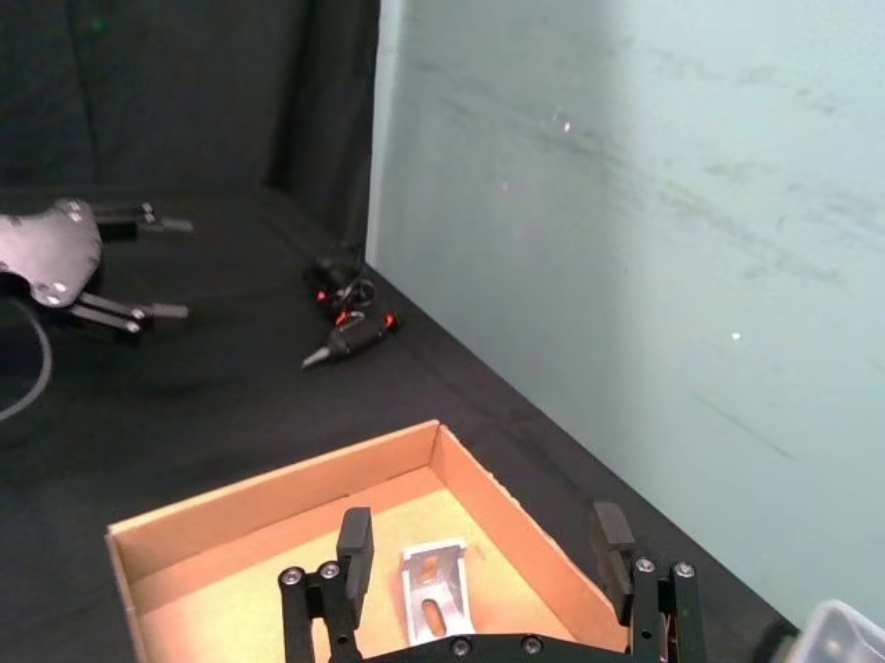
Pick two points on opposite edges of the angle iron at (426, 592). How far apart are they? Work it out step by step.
Actual size: about 3.4 cm
Edge pixels: (404, 595), (466, 588)
Size in pixels = sqrt((466 - 404)^2 + (595 - 588)^2) = 62 px
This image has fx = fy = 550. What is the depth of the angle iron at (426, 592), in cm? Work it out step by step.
Depth = focal length * actual size / size in pixels = 550 * 3.4 / 62 = 30.2 cm
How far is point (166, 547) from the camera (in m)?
0.283
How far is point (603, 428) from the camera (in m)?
0.779
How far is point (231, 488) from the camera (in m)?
0.296
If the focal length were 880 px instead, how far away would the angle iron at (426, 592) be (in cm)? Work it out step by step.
Depth = focal length * actual size / size in pixels = 880 * 3.4 / 62 = 48.3 cm
